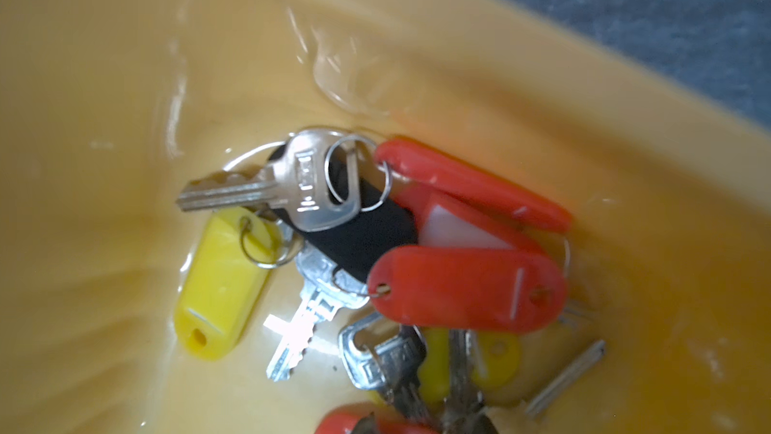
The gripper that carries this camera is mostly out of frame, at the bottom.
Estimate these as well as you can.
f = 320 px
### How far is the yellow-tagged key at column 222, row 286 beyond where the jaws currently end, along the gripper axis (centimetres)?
1.7 centimetres

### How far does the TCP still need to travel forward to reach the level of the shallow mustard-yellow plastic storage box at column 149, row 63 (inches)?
0.6 inches

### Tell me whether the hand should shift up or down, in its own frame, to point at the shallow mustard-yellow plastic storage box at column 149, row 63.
Up

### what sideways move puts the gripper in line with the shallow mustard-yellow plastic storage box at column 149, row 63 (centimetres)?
Left 5.9 centimetres

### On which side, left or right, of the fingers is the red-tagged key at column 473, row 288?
Right

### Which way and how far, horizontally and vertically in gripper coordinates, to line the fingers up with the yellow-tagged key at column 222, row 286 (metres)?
Left 0.060 metres and up 0.034 metres

